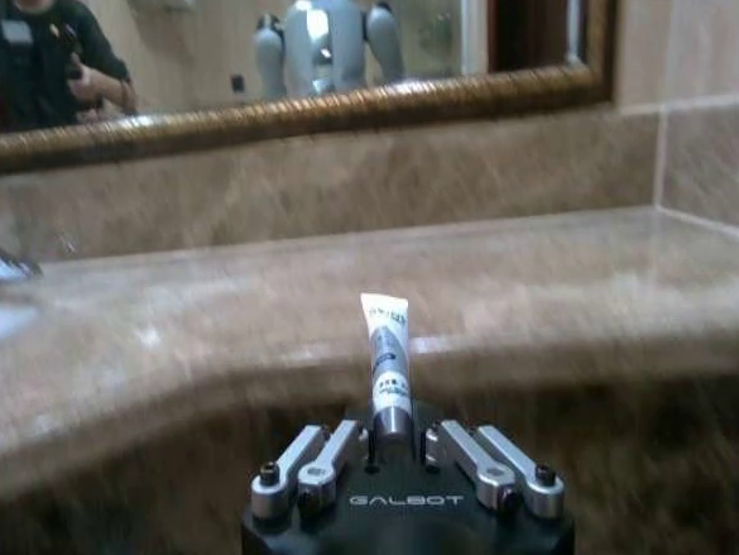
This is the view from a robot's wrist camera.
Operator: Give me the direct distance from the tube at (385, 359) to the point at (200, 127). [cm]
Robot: It comes to 58.8 cm.
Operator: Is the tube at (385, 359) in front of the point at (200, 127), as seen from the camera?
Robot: Yes
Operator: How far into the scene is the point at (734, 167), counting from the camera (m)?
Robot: Depth: 0.524 m.
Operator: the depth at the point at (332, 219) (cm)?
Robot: Maybe 71.0 cm.
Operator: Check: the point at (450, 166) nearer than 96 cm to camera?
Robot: Yes
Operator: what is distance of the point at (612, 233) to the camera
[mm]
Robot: 570 mm.
